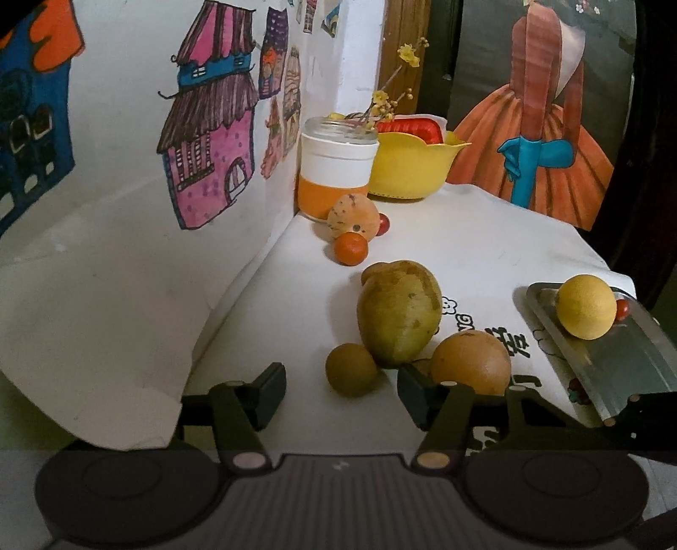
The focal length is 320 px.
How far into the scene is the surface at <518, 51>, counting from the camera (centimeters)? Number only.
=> 52.5
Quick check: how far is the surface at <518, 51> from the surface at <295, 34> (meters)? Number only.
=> 0.715
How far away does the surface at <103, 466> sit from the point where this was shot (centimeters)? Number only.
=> 4.5
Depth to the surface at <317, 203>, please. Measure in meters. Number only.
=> 0.326
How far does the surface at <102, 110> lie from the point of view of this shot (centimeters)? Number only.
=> 6.4
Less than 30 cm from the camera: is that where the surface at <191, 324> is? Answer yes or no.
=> Yes.
